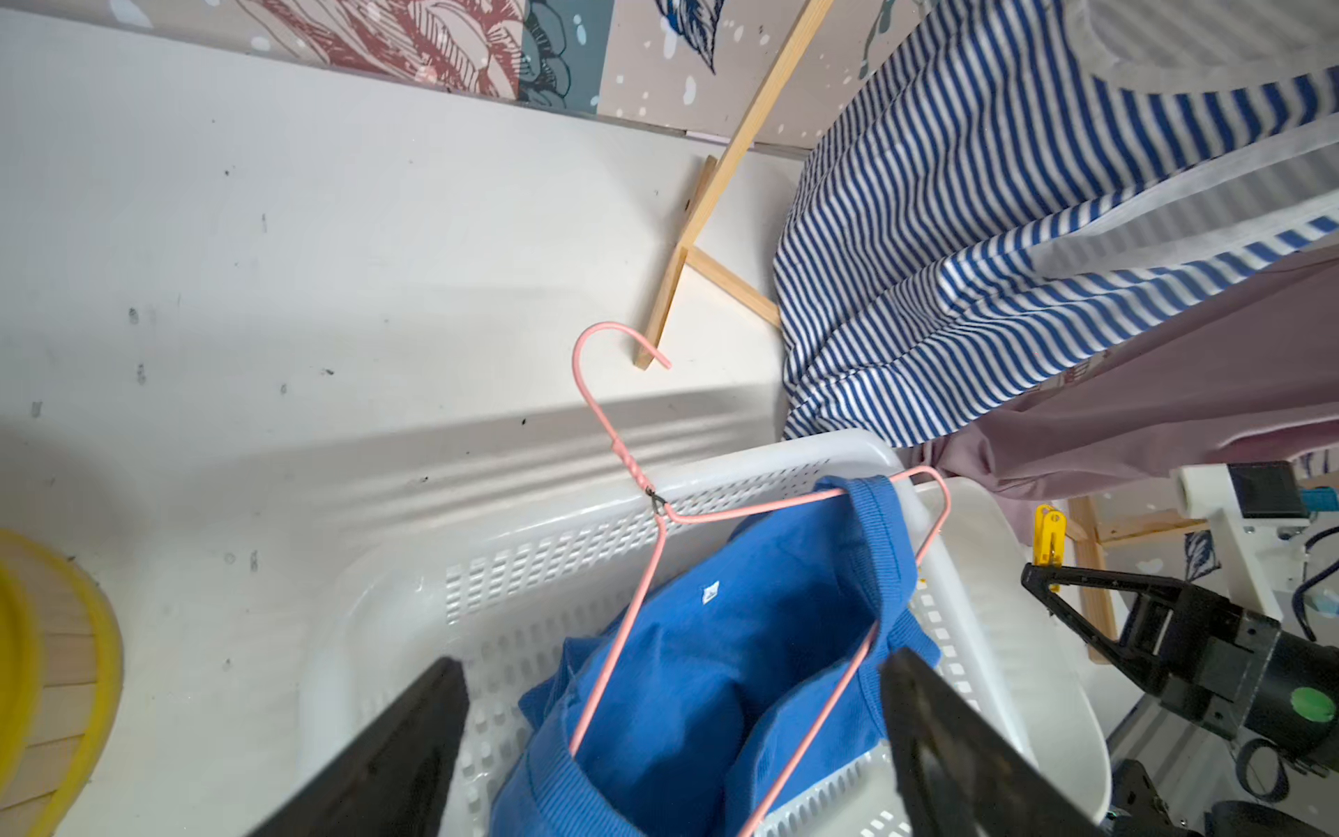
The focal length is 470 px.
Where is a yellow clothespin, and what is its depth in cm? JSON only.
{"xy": [1048, 530], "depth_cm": 32.7}
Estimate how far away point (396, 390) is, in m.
0.312
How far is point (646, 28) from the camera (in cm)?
49.1
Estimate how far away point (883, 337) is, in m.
0.426
